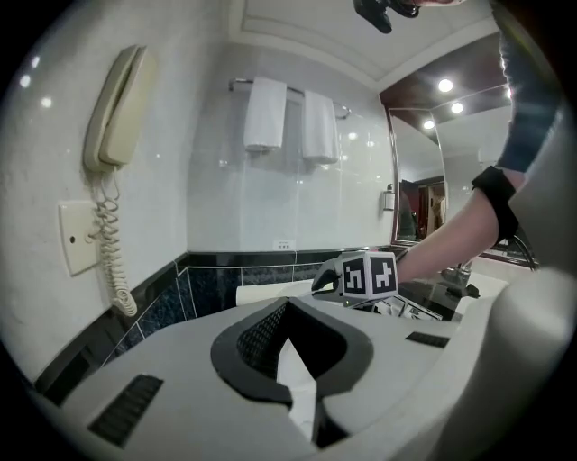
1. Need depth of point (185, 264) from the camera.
Point (185, 264) lies at roughly 0.453 meters from the camera.
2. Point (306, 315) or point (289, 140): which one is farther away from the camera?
Between point (306, 315) and point (289, 140), the object deeper in the scene is point (289, 140).
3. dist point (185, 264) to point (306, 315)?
A string stretched from point (185, 264) to point (306, 315) would measure 0.560 meters.
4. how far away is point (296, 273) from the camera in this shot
Relative to the camera, point (296, 273) sits at a depth of 0.620 meters.
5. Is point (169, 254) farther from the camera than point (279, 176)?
no
